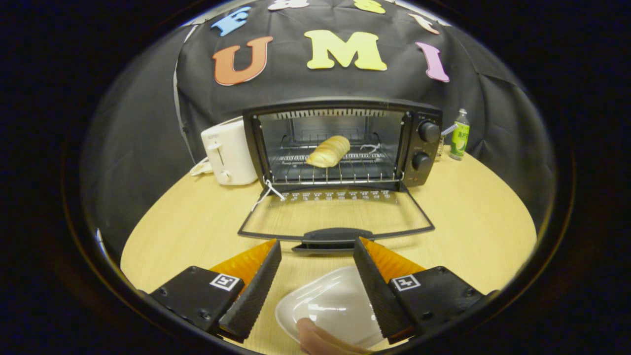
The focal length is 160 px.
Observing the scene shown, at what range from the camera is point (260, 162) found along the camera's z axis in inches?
10.15

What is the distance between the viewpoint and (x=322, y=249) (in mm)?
168

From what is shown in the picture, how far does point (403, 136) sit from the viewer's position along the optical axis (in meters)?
0.223

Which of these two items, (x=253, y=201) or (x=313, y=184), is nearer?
(x=313, y=184)

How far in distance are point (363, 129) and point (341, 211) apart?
298mm

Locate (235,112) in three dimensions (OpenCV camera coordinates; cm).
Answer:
(-37.1, -34.4, 56.5)

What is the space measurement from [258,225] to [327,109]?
0.233 meters

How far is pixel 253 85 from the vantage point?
508 millimetres

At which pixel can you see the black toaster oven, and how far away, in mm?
[421,118], 191 mm

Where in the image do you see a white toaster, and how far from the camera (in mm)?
(227, 154), 284 mm

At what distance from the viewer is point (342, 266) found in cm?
16.7

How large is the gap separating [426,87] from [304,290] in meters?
0.892

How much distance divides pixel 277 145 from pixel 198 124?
2.072ft

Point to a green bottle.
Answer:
[459,135]

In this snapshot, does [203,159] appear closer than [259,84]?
No

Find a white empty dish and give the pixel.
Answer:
(331,303)

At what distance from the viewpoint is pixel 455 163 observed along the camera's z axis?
0.365m

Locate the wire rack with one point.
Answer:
(345,170)

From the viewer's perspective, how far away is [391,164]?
28.3 centimetres

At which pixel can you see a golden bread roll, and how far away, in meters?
(328, 151), 0.259 meters

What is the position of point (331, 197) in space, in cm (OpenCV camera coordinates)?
(2.1, 3.7, 30.1)

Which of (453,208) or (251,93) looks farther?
(251,93)

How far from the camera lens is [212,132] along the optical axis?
0.846 feet
